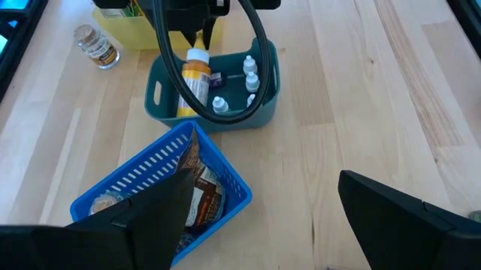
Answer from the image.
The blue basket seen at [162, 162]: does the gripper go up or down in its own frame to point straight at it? Go down.
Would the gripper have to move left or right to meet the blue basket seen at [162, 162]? Left, as far as I can tell.
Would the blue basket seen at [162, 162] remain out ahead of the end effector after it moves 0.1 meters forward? Yes.
